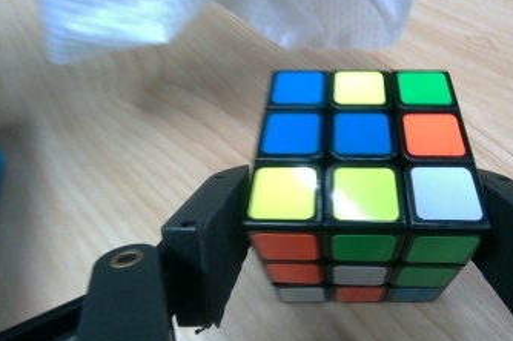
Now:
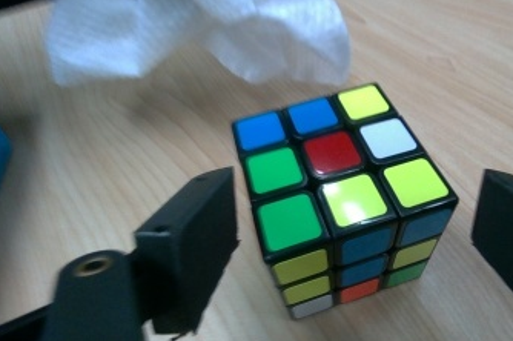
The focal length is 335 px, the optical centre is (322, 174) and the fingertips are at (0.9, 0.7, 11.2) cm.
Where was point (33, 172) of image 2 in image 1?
[35, 186]
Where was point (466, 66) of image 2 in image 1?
[508, 45]
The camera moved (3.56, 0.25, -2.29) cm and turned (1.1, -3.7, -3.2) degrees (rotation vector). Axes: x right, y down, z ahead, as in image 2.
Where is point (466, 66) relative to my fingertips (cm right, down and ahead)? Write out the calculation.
In image 1: (508, 45)
Lens distortion: small
Corrected for the turn = (508, 45) rotated by (-1.1, 3.7, 3.2) degrees = (543, 59)
Disparity in x = 543 - 466 = 77 px
Pixels from centre = 543 - 322 = 221 px
Depth = (focal length · move right - pixels from centre · move ahead) / disparity = (335 · 3.56 - 221 · (-2.29)) / 77 = (1192.6 - (-506.09)) / 77 = 1698.69 / 77 = 22.1 cm
Right of the camera = (x - centre x) · depth / focal length = (466 - 322) · 22.1 / 335 = 9.5 cm
Down from the camera = (y - centre y) · depth / focal length = (66 - 174) · 22.1 / 335 = -7.1 cm
Offset = (right, down, depth) - fingertips = (9.5, -7.1, 22.1) - (0.9, 0.7, 11.2) = (8.6, -7.8, 10.9) cm
Is that point where the fingertips would close? no
